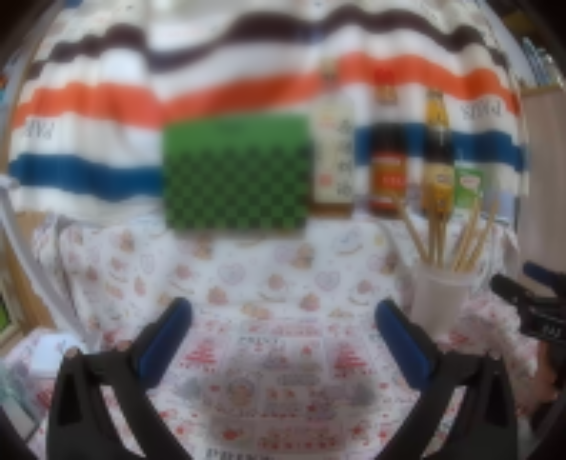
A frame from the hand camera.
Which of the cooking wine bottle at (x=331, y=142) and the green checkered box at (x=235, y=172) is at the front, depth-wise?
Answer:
the green checkered box
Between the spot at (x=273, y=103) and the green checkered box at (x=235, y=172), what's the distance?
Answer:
20.1 cm
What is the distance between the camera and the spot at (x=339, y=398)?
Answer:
16.1 cm
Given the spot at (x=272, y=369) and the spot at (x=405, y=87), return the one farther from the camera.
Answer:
the spot at (x=405, y=87)
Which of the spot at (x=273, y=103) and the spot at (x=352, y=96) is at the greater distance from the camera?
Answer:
the spot at (x=273, y=103)
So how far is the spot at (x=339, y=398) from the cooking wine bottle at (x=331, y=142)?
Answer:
30.5 cm
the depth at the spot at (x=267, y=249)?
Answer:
27.4 cm
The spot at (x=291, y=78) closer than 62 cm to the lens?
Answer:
yep
